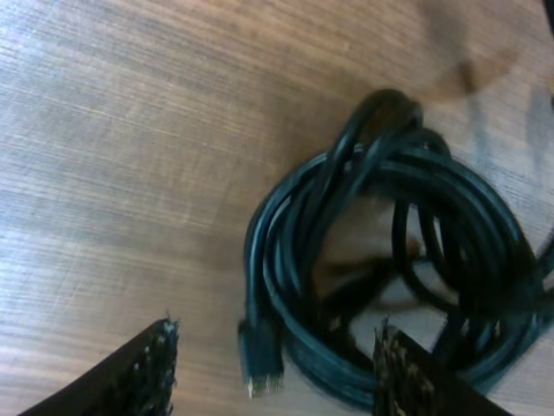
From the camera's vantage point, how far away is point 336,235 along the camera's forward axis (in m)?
0.162

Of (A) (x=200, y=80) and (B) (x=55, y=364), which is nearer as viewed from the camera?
(A) (x=200, y=80)

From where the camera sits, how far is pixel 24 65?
0.392 ft

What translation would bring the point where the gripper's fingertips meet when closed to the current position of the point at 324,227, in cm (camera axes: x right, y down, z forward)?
(1.7, -2.7, 4.0)

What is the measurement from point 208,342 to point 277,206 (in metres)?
0.074

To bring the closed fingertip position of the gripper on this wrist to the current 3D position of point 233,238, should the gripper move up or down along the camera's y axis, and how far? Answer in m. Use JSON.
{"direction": "up", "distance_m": 0.022}

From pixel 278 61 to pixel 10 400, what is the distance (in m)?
0.173

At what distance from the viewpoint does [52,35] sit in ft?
0.389

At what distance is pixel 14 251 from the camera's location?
136mm

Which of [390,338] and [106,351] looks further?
[106,351]

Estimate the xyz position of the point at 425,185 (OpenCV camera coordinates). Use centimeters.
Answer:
(5.3, -0.8, 13.3)

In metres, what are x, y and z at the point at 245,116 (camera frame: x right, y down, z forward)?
(-0.012, -0.034, 0.139)

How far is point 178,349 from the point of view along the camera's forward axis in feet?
0.536

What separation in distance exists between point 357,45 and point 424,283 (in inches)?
4.43

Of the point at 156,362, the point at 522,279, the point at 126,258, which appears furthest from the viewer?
the point at 126,258

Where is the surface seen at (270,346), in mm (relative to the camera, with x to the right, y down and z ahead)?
(-2, 50, 135)

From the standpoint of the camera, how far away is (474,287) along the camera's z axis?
137 mm

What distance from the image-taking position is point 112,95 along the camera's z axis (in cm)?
12.7

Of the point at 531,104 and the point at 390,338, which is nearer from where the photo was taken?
the point at 390,338

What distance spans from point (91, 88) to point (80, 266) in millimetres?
66

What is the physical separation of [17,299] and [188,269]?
0.064m

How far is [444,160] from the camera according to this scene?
132 mm

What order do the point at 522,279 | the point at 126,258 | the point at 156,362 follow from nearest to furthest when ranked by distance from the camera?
the point at 156,362 < the point at 522,279 < the point at 126,258

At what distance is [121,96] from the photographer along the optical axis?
0.128 meters

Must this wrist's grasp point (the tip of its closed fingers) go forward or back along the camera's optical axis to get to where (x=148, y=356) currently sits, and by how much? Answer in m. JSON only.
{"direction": "back", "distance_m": 0.019}

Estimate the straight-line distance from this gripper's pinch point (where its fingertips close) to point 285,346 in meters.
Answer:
0.057

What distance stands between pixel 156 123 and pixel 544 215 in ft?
0.613
